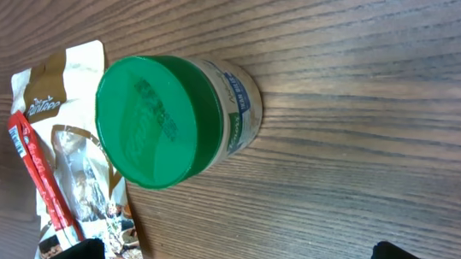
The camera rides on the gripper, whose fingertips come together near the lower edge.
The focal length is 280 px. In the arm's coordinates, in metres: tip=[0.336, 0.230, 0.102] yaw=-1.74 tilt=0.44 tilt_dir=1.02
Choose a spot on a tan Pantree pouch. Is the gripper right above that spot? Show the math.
Tan Pantree pouch: pixel (55, 86)
Spot straight below the gripper: (304, 164)
Gap right in the image ≈ -0.232 m
Gap up in the image ≈ 0.051 m
Image right, in the arm's axes = (cos(yaw), sin(yaw)) = (cos(-1.74), sin(-1.74)) = (-0.168, -0.986)
Image up, in the arm's axes = (-sin(yaw), cos(yaw)) = (0.986, -0.168)
Move = gap right * image right + gap up * image up = -0.232 * (-0.168, -0.986) + 0.051 * (0.986, -0.168) = (0.089, 0.220) m
New position = tip + move = (0.336, 0.230) + (0.089, 0.220) = (0.425, 0.450) m
Distance to move = sqrt(0.089^2 + 0.220^2) = 0.237 m
Lined up (within 0.02 m)? 0.237 >= 0.02, so no
